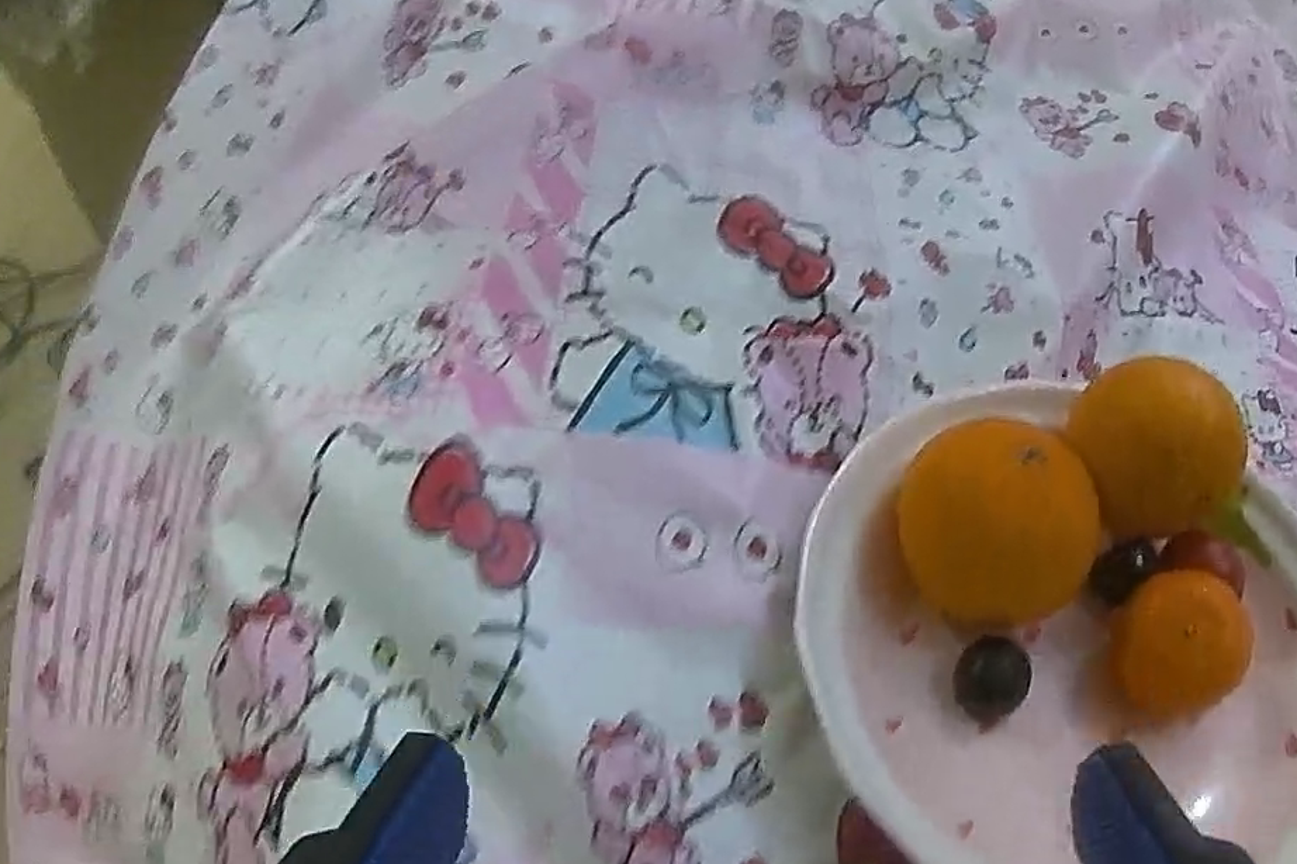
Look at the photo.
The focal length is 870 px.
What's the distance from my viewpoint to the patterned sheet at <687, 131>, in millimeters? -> 341 millimeters
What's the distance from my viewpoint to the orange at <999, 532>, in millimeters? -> 232 millimeters
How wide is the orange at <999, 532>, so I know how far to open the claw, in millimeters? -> 60 millimeters
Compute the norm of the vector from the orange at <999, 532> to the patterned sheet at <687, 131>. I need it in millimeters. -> 222 millimeters
